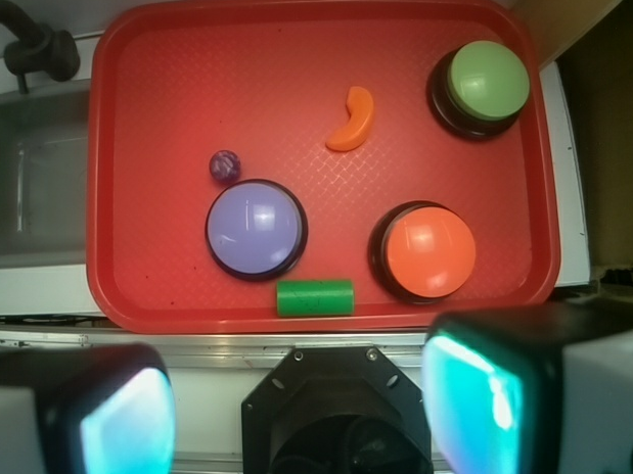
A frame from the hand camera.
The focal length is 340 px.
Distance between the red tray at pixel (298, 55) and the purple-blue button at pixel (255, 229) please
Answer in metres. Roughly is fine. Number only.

0.17

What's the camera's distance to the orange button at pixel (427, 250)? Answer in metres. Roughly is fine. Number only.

0.27

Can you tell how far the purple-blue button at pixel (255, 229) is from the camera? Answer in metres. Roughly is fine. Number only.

0.26

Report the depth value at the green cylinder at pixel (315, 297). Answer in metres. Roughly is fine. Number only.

0.27

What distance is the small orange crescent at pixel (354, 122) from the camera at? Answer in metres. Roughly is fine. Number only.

0.30

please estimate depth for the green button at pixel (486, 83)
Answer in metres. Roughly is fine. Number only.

0.28

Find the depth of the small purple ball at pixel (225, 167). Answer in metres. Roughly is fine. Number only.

0.28

